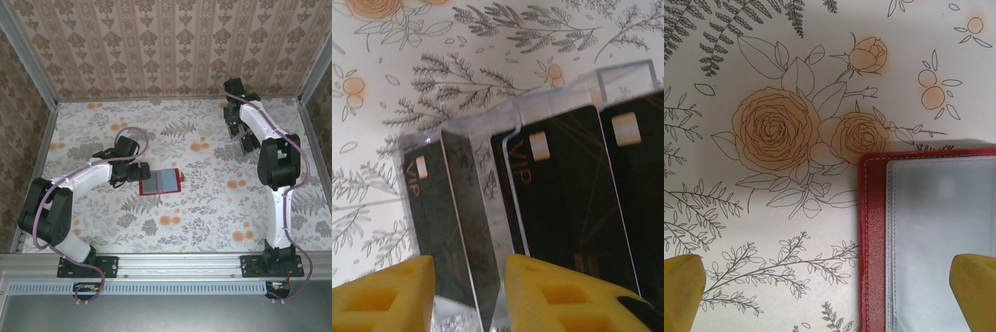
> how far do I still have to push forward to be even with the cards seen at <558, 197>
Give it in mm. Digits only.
31
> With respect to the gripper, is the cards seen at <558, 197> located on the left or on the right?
right
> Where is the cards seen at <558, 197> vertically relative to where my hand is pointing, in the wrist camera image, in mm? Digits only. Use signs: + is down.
-8
